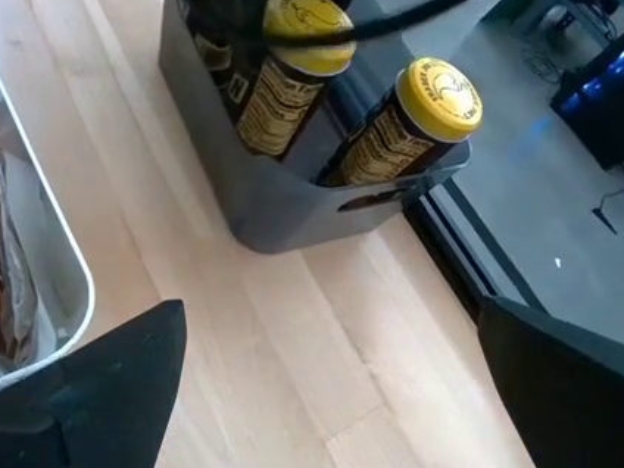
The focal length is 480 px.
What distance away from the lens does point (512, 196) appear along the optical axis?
2042mm

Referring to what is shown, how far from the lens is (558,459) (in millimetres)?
82

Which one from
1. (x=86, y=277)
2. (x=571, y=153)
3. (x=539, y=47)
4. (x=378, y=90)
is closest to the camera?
(x=86, y=277)

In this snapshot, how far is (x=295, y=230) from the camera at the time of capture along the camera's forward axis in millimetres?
270

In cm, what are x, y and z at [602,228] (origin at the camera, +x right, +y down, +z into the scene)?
(130.9, -2.2, 221.7)

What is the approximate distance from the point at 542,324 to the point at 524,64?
3088 millimetres

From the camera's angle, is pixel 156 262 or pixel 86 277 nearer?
pixel 86 277

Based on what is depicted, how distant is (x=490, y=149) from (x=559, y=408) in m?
2.240

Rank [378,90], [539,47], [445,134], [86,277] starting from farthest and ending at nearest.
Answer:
[539,47] → [378,90] → [445,134] → [86,277]

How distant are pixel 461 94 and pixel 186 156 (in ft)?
0.548

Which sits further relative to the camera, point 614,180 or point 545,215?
point 614,180

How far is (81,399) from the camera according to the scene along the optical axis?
6.0 cm

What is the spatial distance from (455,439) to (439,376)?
0.038 m

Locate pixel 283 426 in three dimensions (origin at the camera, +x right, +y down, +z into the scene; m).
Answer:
(-0.015, 0.099, 0.243)

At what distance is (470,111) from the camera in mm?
258

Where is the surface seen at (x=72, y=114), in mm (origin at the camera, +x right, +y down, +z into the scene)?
(-145, -73, 280)

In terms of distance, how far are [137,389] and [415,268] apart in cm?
28.2

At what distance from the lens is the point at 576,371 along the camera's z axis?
0.256 ft

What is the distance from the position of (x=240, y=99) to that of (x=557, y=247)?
6.582ft

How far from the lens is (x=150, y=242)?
0.261m

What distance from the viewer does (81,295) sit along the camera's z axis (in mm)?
153

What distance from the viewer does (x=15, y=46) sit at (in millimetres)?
286

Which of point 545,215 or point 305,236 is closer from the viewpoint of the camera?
point 305,236
